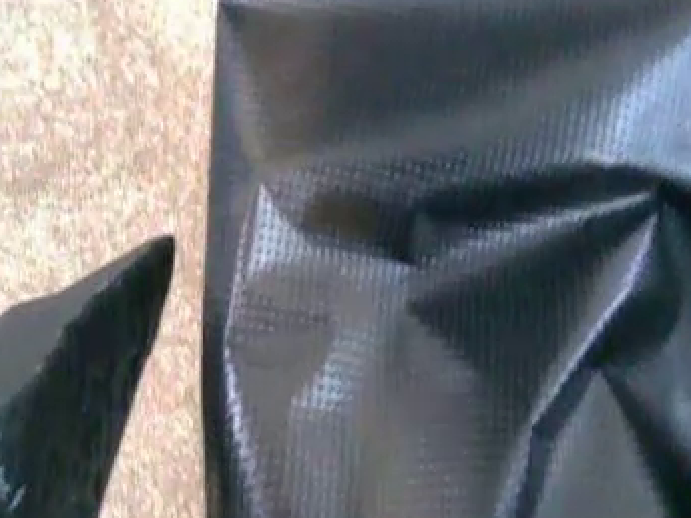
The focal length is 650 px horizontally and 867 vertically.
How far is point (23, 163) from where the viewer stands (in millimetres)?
346

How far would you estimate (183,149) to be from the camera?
0.35m

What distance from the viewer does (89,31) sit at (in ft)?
1.20

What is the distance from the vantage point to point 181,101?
0.36m

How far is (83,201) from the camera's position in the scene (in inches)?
13.54
